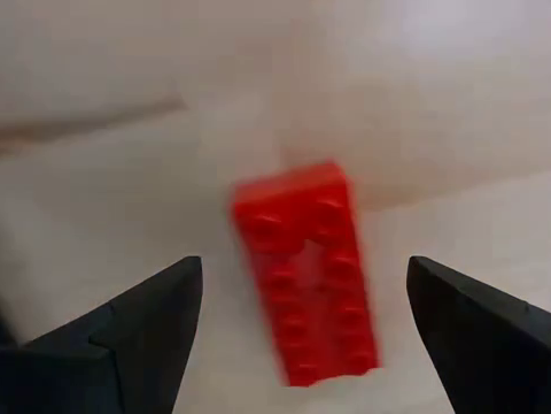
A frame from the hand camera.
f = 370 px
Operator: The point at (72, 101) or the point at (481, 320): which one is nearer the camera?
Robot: the point at (481, 320)
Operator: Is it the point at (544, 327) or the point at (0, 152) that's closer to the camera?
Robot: the point at (544, 327)
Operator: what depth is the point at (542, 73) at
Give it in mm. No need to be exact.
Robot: 110 mm
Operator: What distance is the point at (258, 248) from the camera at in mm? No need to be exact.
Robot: 104 mm
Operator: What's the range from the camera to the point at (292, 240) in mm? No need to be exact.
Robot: 103 mm
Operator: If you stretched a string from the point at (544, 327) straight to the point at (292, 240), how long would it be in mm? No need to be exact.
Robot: 59 mm
